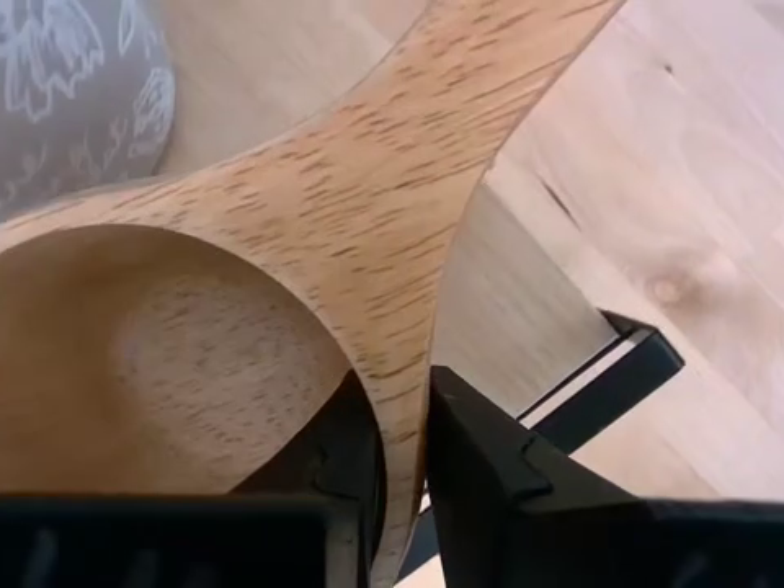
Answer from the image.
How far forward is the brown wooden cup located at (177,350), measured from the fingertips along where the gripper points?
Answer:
0.017 m forward.
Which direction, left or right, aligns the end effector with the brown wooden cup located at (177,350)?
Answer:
That's left.
